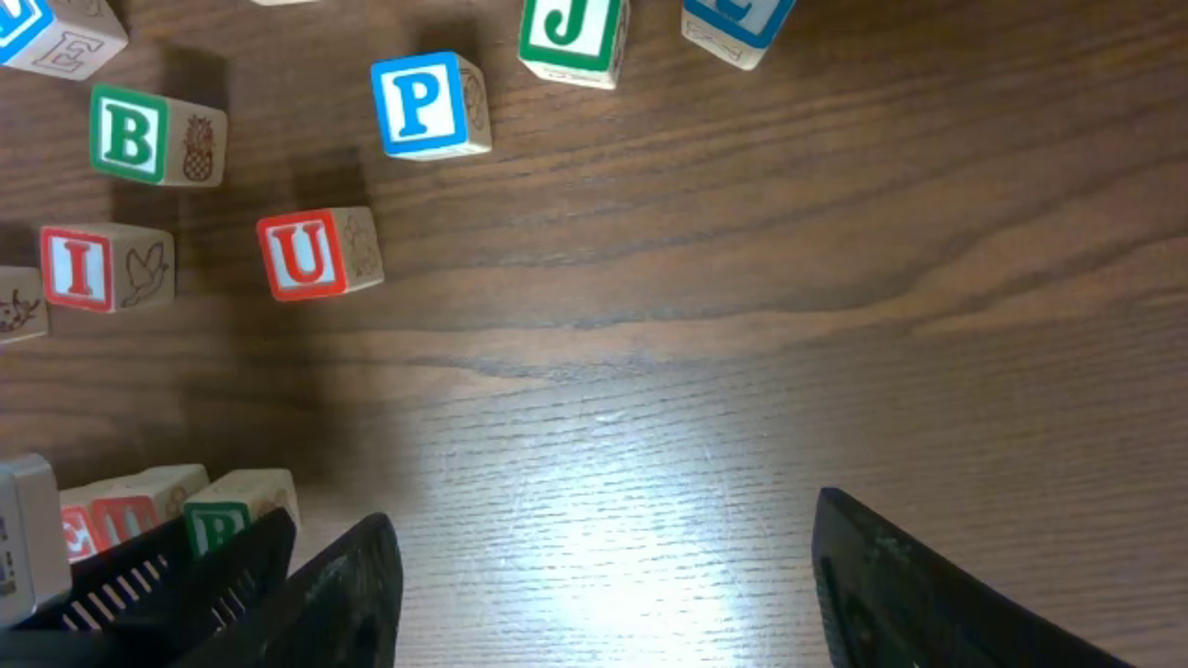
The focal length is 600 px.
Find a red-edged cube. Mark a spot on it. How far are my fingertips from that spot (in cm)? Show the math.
Where the fingertips would meet: pixel (586, 552), depth ≈ 9.5 cm
Red-edged cube: pixel (320, 244), depth ≈ 21.2 cm
Ahead = object depth - fingertip depth = 21.2 - 9.5 = 11.7 cm
Right of the fingertips ≈ -9.5 cm
Down from the fingertips ≈ -6.6 cm
Distance = √(ahead² + right² + down²) = √(11.7² + (-9.5)² + (-6.6)²) = 16.5 cm
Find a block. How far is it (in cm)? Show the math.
Location: (427, 86)
Edge pixels: (378, 114), (485, 99)
Size in the image = √((485 - 378)² + (114 - 99)²) = 108 px
Actual size ≈ 3.6 cm
Distance = focal length · actual size / size in the image = 600 · 3.6 / 108 = 20.0 cm
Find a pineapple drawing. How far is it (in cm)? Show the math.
Location: (199, 136)
Edge pixels: (199, 117), (199, 180)
Size in the image = 180 - 117 = 63 px
Actual size ≈ 2.3 cm
Distance = focal length · actual size / size in the image = 600 · 2.3 / 63 = 21.9 cm
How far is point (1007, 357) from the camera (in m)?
0.219
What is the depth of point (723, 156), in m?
0.217
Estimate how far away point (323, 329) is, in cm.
25.2
